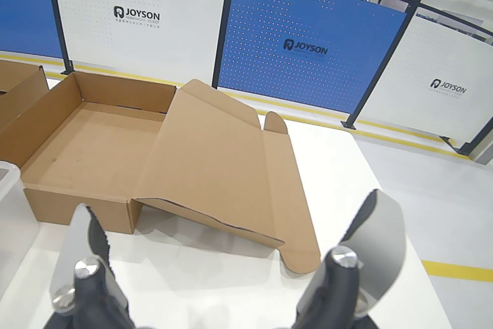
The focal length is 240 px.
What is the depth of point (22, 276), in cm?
25.7
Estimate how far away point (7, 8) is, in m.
1.996
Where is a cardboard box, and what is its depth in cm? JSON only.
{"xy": [100, 142], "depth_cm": 42.8}
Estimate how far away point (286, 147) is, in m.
0.505
